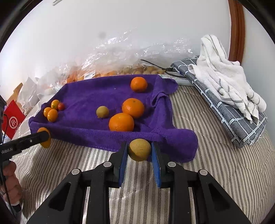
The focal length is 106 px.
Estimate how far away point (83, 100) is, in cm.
26.9
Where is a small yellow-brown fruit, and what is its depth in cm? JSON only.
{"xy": [139, 149], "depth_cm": 10.7}
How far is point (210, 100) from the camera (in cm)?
19.0
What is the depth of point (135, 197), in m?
0.103
